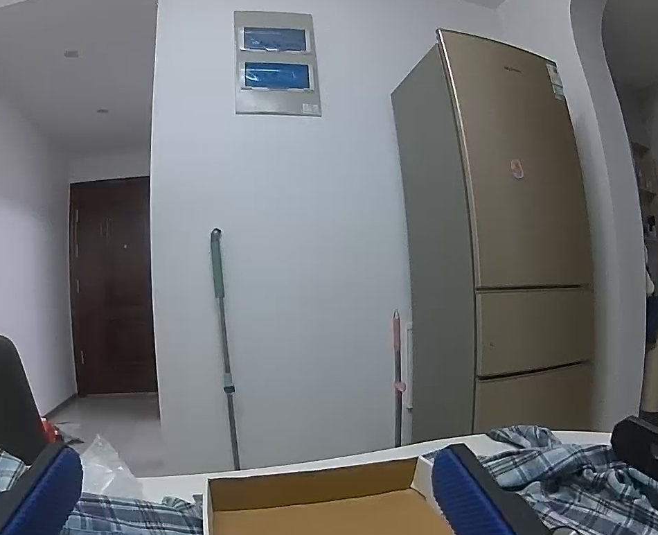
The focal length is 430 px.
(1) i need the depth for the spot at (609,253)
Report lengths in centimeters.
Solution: 143 cm
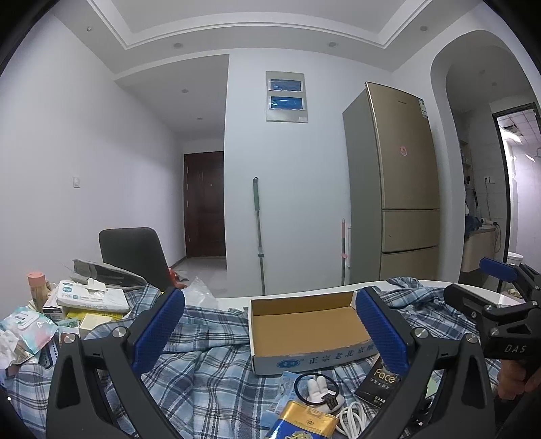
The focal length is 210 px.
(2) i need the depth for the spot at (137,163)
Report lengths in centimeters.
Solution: 215 cm
